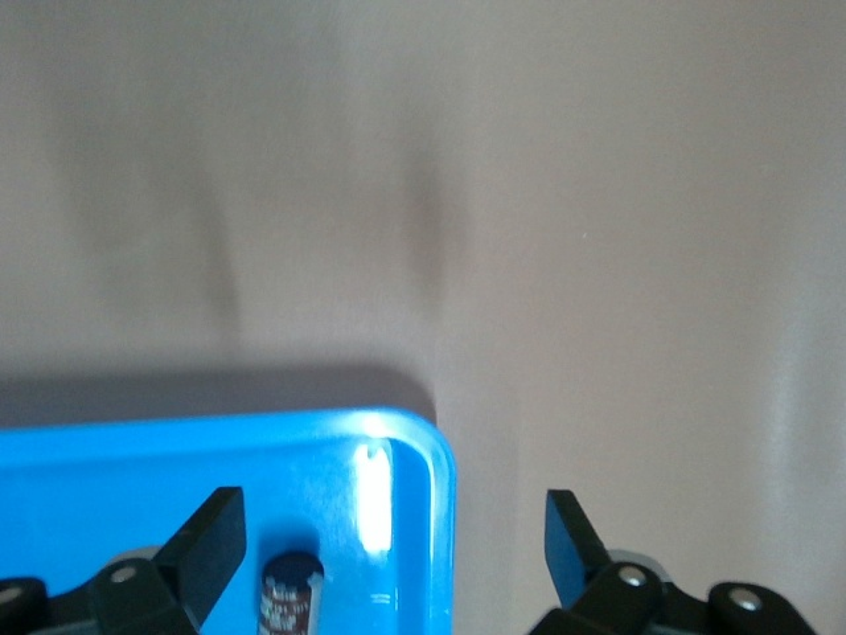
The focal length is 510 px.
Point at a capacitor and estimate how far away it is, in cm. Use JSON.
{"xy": [292, 576], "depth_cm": 24.0}
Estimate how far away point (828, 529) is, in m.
0.336
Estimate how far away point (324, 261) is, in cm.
23.0
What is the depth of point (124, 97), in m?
0.199
